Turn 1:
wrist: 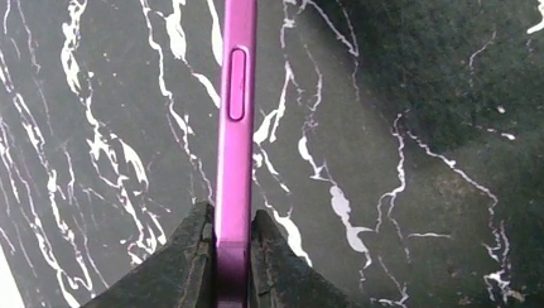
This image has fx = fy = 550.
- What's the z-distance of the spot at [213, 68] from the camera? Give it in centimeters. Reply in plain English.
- 24.8 cm or so.
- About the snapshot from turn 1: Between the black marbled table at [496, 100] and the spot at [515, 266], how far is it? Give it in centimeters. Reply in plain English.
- It comes to 5.6 cm.
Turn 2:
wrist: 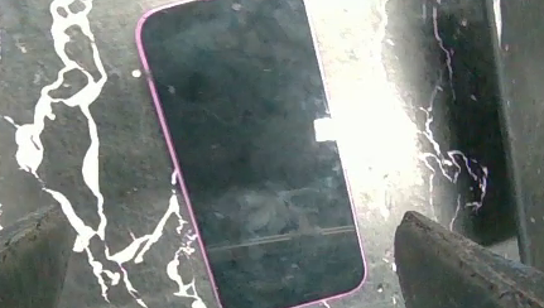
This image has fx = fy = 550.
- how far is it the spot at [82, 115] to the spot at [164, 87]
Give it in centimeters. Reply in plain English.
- My estimate is 3.8 cm.
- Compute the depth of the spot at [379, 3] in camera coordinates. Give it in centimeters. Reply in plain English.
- Around 23.5 cm.
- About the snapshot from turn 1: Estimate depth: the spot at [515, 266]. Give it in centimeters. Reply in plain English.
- 18.3 cm, roughly.
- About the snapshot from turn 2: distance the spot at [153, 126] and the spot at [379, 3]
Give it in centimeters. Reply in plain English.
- Around 11.1 cm.
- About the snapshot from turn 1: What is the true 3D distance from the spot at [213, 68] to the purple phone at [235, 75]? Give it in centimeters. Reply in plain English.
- ~12.9 cm
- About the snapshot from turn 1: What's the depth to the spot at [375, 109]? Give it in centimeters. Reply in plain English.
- That's 20.0 cm.
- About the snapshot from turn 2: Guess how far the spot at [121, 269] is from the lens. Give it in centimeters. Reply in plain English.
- I'd estimate 25.0 cm.
